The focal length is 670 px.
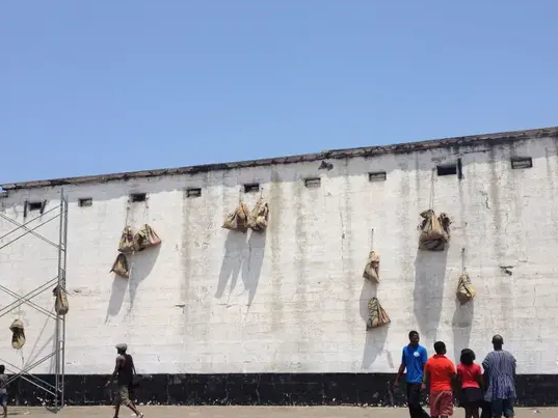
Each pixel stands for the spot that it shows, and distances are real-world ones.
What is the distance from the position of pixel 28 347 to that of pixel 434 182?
11.0 meters

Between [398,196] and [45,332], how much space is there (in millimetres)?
9590

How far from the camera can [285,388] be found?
1536 centimetres

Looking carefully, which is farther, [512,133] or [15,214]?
[15,214]

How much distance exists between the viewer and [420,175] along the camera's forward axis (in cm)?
1540

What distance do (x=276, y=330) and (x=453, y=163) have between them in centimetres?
562

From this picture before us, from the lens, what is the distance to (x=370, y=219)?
15.6m

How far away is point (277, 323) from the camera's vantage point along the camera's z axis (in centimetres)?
1570

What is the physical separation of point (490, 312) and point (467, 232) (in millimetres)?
1823

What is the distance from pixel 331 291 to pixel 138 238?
16.6 feet

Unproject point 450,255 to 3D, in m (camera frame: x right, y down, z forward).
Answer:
(3.81, 1.04, 14.85)

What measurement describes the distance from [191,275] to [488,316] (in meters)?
7.07

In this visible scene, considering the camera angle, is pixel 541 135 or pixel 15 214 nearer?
pixel 541 135

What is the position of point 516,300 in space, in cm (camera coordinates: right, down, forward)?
(508, 195, 1422)

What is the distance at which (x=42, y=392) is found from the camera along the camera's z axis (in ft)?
56.1

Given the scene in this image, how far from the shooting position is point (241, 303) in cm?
1605

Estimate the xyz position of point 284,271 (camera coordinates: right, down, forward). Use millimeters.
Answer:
(124, 1480, 15918)

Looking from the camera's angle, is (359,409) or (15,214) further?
(15,214)

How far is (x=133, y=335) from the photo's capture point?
16613mm

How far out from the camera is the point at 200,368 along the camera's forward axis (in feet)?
52.7

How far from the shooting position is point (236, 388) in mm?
15729
